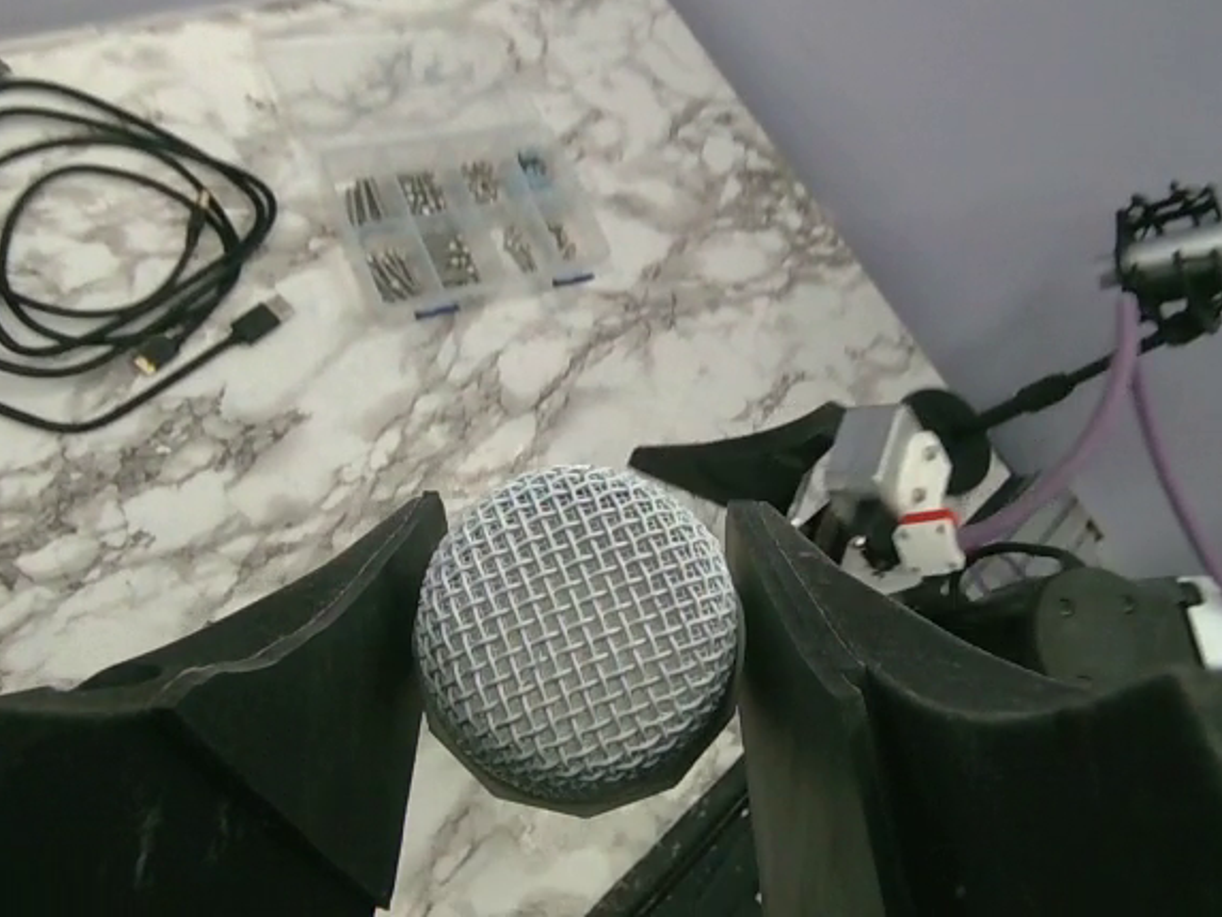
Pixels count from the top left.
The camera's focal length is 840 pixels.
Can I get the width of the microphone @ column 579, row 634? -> about 4.5cm
